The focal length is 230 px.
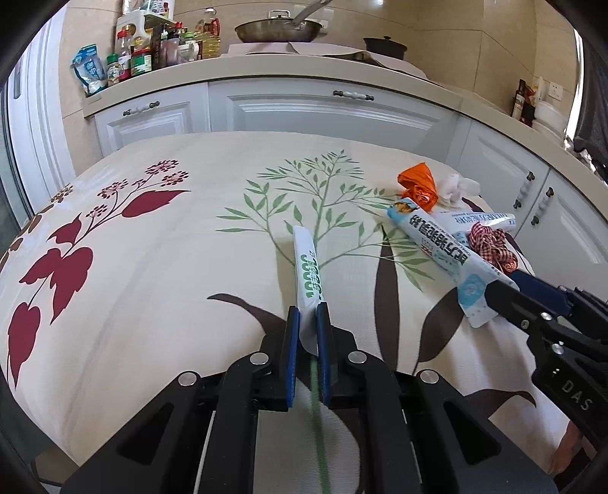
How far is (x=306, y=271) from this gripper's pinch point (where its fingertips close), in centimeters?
2.7

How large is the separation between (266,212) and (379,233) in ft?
0.337

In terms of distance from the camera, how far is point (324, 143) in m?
0.372

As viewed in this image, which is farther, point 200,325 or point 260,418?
point 200,325

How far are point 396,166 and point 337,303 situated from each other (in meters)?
0.282

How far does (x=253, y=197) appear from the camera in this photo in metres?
0.224

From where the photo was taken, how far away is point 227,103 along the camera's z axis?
0.502 m

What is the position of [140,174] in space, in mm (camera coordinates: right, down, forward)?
(-253, -122, 269)

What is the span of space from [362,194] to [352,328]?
0.164m

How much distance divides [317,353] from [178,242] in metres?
0.138

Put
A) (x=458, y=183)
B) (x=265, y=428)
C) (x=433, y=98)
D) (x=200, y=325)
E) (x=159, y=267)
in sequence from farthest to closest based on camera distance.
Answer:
(x=433, y=98) → (x=458, y=183) → (x=159, y=267) → (x=200, y=325) → (x=265, y=428)

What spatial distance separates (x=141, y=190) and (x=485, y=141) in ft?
2.867

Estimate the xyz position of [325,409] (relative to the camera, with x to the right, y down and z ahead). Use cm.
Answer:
(0.9, 7.5, 9.5)

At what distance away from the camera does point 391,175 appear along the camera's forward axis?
0.299 m

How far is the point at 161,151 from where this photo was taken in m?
0.341

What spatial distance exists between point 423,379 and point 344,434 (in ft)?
0.177

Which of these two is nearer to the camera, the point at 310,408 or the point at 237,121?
the point at 310,408

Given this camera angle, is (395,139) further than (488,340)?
Yes

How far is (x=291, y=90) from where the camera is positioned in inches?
19.92

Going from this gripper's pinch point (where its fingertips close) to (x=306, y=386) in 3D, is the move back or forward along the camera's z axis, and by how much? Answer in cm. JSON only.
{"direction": "back", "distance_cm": 2.7}

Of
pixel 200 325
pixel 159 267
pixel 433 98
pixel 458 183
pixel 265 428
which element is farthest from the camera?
pixel 433 98

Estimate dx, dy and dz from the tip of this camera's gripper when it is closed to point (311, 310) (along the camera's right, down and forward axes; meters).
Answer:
(0.002, -0.005, -0.007)

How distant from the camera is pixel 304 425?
0.291ft

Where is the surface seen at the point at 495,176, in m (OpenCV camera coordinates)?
(0.576, -0.239, 0.510)

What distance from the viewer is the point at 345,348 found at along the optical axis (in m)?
0.086

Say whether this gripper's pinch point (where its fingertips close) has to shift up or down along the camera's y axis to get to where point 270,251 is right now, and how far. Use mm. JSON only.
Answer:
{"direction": "up", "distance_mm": 37}

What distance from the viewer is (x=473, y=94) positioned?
567mm
